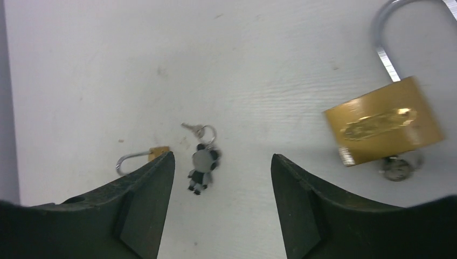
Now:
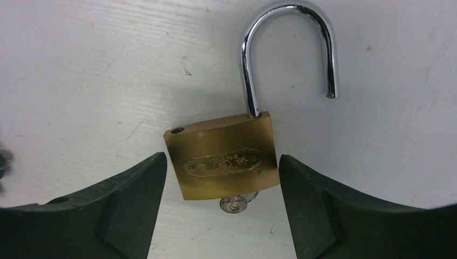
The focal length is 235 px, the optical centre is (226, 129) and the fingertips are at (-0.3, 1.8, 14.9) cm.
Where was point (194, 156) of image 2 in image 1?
[348, 122]
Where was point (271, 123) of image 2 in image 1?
[418, 84]
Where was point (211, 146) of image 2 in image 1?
[362, 110]
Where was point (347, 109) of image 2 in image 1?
out of view
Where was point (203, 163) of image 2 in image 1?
[358, 126]
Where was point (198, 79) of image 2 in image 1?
[344, 70]
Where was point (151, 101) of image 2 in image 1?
[310, 95]
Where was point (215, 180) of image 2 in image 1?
[372, 141]
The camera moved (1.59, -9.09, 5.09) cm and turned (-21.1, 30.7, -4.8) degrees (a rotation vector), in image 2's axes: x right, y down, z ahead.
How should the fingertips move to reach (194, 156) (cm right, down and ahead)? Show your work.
Same point in image 1: (348, 122)
Lens distortion: small
Corrected for the turn = (348, 122) rotated by (21.1, -30.7, 4.8) degrees = (219, 40)
Disparity in y = 40 − 156 = -116 px
Pixels from centre = 40 − 129 = -89 px
Depth = (focal length × move down − pixels from centre × move ahead) / disparity = (235 × (-9.09) − (-89) × 5.09) / (-116) = (-2136.15 − (-453.01)) / (-116) = -1683.14 / (-116) = 14.5 cm
Right of the camera = (x − centre x) × depth / focal length = (194 − 226) × 14.5 / 235 = -2.0 cm
Down from the camera = (y − centre y) × depth / focal length = (156 − 129) × 14.5 / 235 = 1.7 cm
From the fingertips = (right, down, depth) − fingertips = (-2.0, 1.7, 14.5) − (-0.3, 1.8, 14.9) = (-1.7, -0.1, -0.4) cm
Is that point where the fingertips would close? yes
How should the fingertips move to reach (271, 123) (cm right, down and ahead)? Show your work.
Same point in image 1: (418, 84)
Lens distortion: small
Corrected for the turn = (418, 84) rotated by (21.1, -30.7, 4.8) degrees = (277, 16)
Disparity in y = 16 − 123 = -107 px
Pixels from centre = 16 − 129 = -113 px
Depth = (focal length × move down − pixels from centre × move ahead) / disparity = (235 × (-9.09) − (-113) × 5.09) / (-107) = (-2136.15 − (-575.17)) / (-107) = -1560.98 / (-107) = 14.6 cm
Right of the camera = (x − centre x) × depth / focal length = (271 − 226) × 14.6 / 235 = 2.8 cm
Down from the camera = (y − centre y) × depth / focal length = (123 − 129) × 14.6 / 235 = -0.4 cm
From the fingertips = (right, down, depth) − fingertips = (2.8, -0.4, 14.6) − (-0.3, 1.8, 14.9) = (3.1, -2.2, -0.3) cm
Is that point where the fingertips would close? maybe
